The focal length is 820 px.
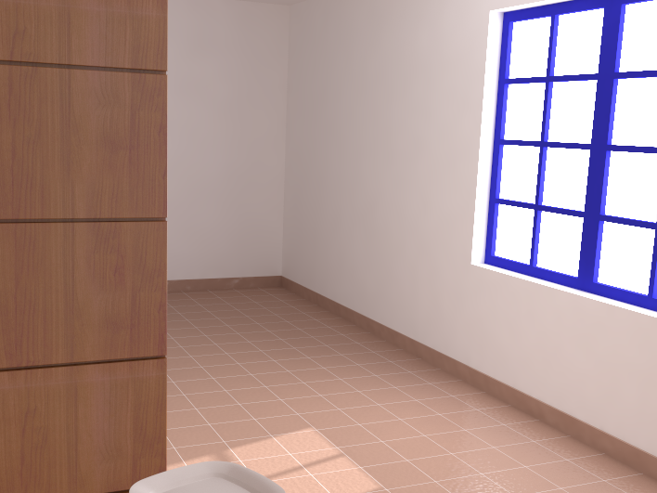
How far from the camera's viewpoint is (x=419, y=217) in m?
5.39

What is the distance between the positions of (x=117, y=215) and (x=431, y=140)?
3.28 m

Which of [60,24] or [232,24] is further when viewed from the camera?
[232,24]

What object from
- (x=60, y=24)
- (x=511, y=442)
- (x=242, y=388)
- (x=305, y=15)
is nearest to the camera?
(x=60, y=24)

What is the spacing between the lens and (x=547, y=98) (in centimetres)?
439

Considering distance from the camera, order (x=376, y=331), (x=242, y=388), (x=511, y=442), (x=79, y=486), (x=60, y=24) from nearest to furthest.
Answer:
(x=60, y=24) → (x=79, y=486) → (x=511, y=442) → (x=242, y=388) → (x=376, y=331)

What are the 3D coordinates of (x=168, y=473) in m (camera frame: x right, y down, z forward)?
(-0.28, 0.40, 1.42)

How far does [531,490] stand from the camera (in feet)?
11.3

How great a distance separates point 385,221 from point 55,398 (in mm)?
3785

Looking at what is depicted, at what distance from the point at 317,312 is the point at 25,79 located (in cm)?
466

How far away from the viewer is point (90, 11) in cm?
215

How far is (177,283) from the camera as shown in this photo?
23.7 feet

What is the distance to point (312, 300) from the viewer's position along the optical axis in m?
6.98

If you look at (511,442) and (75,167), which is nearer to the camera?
(75,167)

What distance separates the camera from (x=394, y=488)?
3395 millimetres

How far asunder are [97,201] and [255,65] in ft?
17.2

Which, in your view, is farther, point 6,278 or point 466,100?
point 466,100

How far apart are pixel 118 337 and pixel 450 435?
7.22ft

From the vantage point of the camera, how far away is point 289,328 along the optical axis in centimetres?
606

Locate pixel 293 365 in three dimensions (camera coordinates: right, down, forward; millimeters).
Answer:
(-218, 743, 5118)

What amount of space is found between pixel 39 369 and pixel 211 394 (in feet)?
7.65

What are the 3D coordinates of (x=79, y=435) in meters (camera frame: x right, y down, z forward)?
(-0.70, 0.53, 2.30)

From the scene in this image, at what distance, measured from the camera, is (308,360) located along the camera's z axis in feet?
17.2
